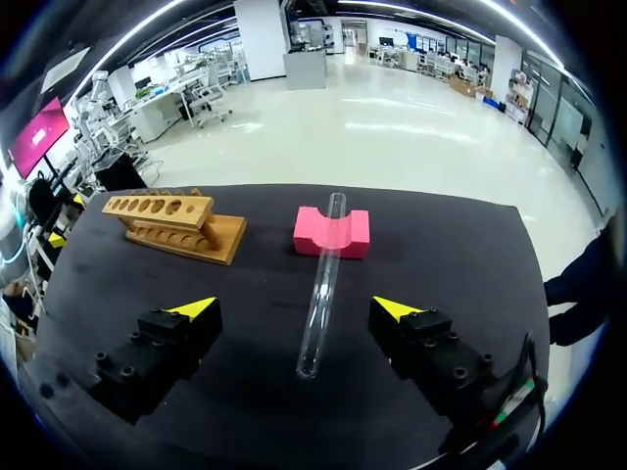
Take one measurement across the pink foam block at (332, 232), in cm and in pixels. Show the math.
Physical span ~ 7.8 cm
Endpoints: (294, 230), (369, 235)
Apparent span = sqrt((369 - 294)**2 + (235 - 230)**2) = 75 px
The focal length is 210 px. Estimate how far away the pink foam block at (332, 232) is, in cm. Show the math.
Distance = focal length * physical span / apparent span = 210 * 7.8 / 75 = 21.8 cm
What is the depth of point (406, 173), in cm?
153.8
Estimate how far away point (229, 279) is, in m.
0.229
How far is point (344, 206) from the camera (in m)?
0.238
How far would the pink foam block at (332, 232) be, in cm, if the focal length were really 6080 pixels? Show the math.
Distance = focal length * physical span / apparent span = 6080 * 7.8 / 75 = 632.3 cm
